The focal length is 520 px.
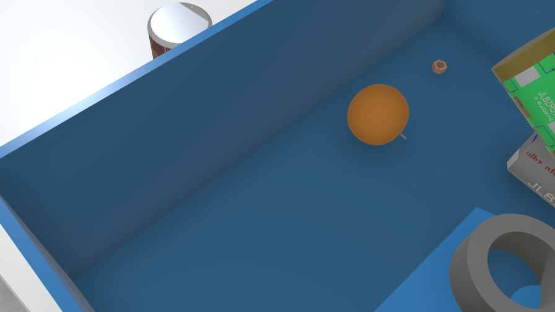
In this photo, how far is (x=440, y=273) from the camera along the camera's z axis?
531 mm

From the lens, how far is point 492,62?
694mm

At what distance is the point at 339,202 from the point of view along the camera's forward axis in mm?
565

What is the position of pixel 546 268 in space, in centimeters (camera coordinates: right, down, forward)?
(27.1, 11.4, 52.0)

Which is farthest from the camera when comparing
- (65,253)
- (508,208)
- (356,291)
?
(508,208)

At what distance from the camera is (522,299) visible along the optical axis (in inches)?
20.59

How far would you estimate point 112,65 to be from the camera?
645mm

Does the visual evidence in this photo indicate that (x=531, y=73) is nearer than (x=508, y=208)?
Yes

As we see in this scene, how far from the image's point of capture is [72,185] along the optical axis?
1.281 ft

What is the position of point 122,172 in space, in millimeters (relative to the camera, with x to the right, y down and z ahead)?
(-128, 14, 427)

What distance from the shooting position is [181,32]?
0.518 meters

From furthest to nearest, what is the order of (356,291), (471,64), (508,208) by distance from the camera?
(471,64), (508,208), (356,291)

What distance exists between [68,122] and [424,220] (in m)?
0.383

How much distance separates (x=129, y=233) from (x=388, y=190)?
281mm

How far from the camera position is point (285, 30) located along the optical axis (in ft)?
1.498

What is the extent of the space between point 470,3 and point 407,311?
41.6cm

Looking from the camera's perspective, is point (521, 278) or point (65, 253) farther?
point (521, 278)

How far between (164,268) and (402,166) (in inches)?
11.32

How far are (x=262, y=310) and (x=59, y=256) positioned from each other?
192 mm

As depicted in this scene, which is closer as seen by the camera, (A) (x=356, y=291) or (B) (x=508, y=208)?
(A) (x=356, y=291)

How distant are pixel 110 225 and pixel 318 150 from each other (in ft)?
0.808

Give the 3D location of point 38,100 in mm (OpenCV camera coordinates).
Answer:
(-282, -66, 609)

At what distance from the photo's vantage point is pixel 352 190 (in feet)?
1.884
